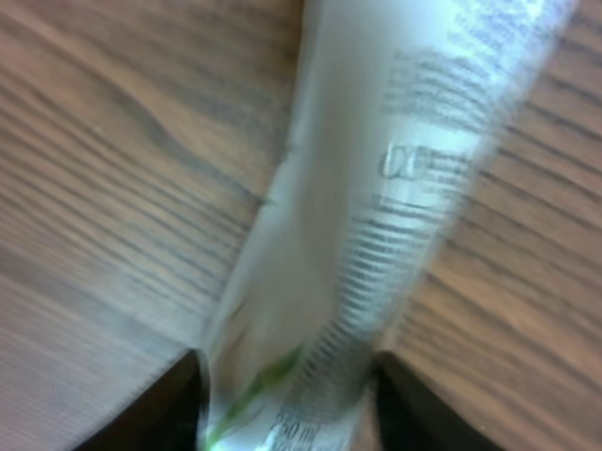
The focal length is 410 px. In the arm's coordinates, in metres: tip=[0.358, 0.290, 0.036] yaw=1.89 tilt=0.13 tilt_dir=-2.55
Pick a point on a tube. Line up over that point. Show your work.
Tube: pixel (420, 67)
Spot straight below the gripper: (286, 372)
Gap right in the picture: about 0.032 m
Gap up in the picture: about 0.069 m
Picture right, in the arm's axes = (cos(yaw), sin(yaw)) = (cos(1.89), sin(1.89)) = (-0.314, 0.949)
Picture up, in the arm's axes = (-sin(yaw), cos(yaw)) = (-0.949, -0.314)
Move = gap right * picture right + gap up * picture up = 0.032 * (-0.314, 0.949) + 0.069 * (-0.949, -0.314) = (-0.076, 0.009) m
Goal = tip + move = (0.358, 0.290) + (-0.076, 0.009) = (0.282, 0.299) m
Distance to move = sqrt((-0.076)^2 + 0.009^2) = 0.077 m
Already lined up (within 0.02 m)? 0.077 >= 0.02, so no
